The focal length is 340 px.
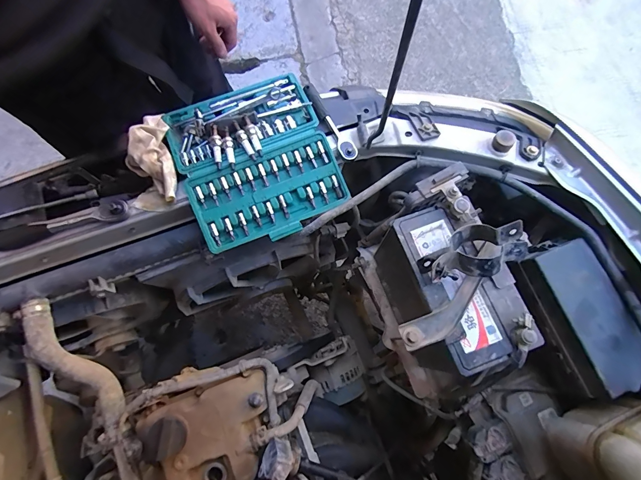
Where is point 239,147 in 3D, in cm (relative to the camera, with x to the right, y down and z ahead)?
(-12.7, -14.4, 52.6)

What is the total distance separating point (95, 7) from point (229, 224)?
12.04 inches

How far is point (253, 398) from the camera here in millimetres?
520

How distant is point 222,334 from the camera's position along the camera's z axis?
55.59 inches

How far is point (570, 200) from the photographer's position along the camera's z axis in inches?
20.60

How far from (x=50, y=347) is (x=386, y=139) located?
615mm

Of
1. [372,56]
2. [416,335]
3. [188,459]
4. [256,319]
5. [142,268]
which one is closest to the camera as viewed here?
[416,335]

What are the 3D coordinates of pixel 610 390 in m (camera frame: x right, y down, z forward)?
(0.394, 0.204, 0.458)

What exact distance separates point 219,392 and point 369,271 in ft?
1.146

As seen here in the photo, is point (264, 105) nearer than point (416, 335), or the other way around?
point (416, 335)

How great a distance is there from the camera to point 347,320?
3.292 ft

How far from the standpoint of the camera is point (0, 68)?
0.929 feet

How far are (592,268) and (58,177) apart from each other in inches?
33.65

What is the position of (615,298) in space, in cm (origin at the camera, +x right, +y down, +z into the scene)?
(42.9, 8.6, 49.1)

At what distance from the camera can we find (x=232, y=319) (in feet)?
4.666

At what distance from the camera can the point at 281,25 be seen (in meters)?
1.807

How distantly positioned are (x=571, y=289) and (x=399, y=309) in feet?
0.885

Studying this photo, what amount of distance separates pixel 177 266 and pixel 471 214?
18.79 inches

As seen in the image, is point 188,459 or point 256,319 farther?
point 256,319

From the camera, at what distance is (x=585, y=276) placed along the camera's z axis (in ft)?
1.648

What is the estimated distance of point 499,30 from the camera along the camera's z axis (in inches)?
75.69

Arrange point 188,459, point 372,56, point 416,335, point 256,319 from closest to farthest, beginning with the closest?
point 416,335 → point 188,459 → point 256,319 → point 372,56

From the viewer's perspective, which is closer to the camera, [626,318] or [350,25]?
[626,318]
